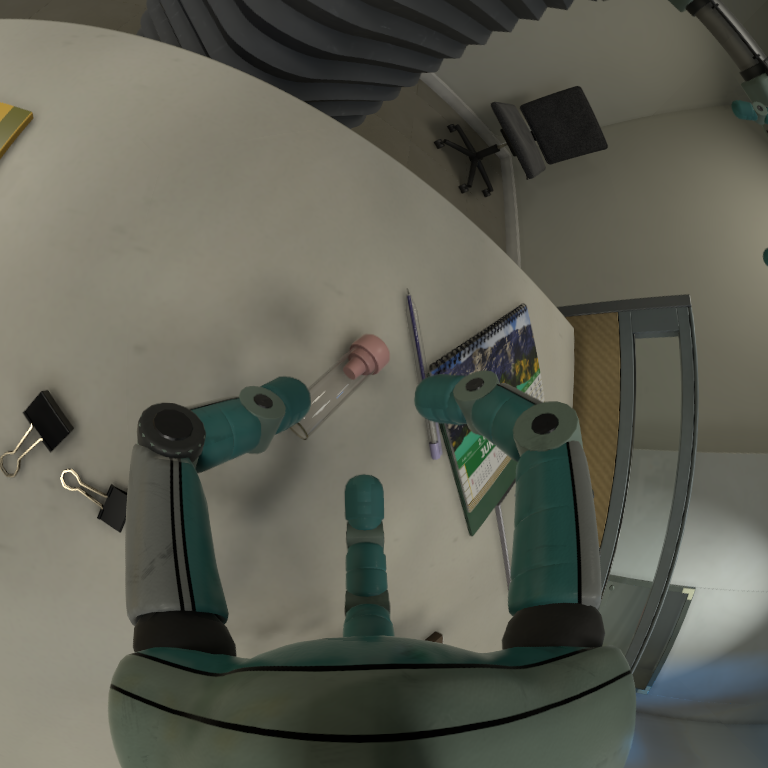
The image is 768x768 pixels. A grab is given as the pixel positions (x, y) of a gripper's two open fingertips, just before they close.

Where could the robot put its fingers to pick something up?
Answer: [[352, 320], [359, 394]]

